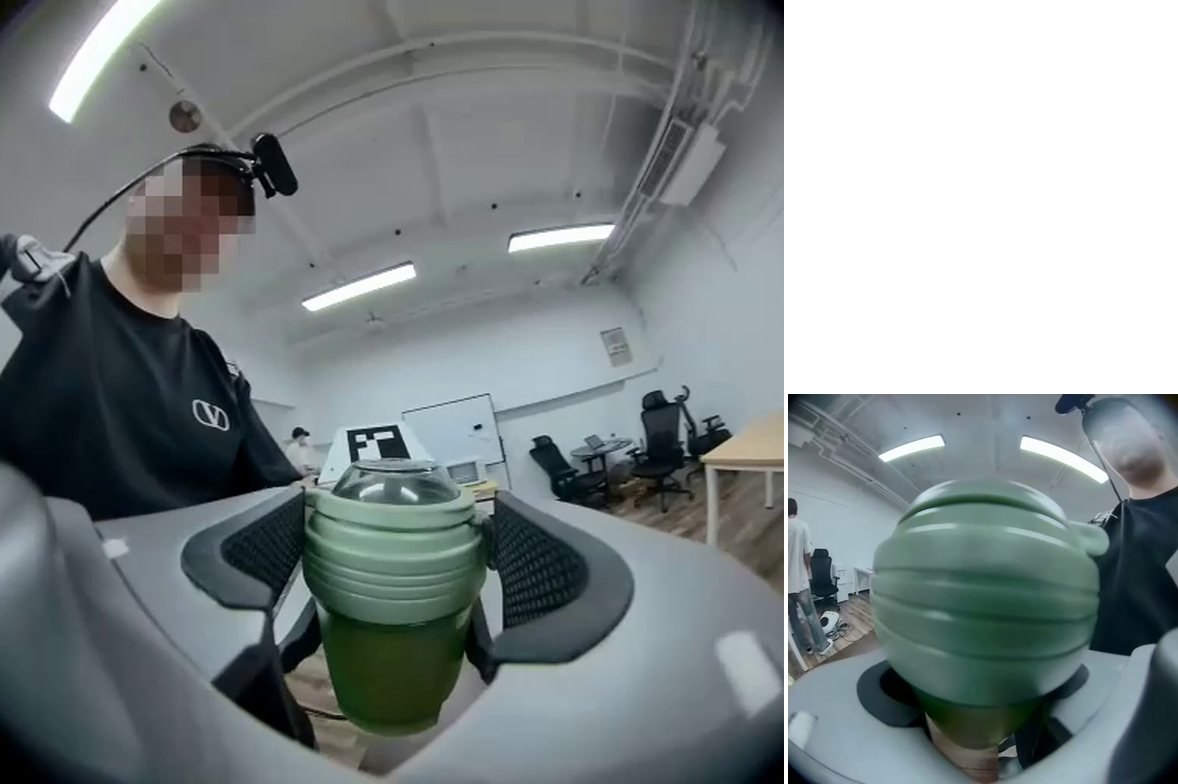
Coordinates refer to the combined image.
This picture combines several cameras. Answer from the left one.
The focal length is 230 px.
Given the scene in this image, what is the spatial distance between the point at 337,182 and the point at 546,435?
3.882 meters

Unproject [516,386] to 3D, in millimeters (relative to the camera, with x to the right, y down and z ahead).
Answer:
(1783, -68, 3054)

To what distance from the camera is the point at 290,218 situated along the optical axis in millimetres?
1775

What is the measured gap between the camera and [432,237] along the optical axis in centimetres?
236.3

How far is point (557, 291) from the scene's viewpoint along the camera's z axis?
303.3 centimetres

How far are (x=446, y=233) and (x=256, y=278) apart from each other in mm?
2449

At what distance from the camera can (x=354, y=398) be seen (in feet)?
12.340

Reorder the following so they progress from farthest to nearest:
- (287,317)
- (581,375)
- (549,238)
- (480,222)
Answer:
(287,317) > (581,375) > (480,222) > (549,238)

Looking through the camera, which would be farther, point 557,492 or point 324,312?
point 324,312

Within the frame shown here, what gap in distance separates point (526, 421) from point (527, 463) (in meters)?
0.583

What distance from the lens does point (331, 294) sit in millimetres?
2280

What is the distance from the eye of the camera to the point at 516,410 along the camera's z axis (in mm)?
3045

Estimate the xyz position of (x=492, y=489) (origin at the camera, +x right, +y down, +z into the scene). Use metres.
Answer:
(1.015, 1.000, 2.154)

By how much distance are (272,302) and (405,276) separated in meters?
2.099

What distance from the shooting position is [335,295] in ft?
7.585

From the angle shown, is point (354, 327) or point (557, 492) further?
point (354, 327)

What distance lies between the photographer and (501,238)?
94.16 inches
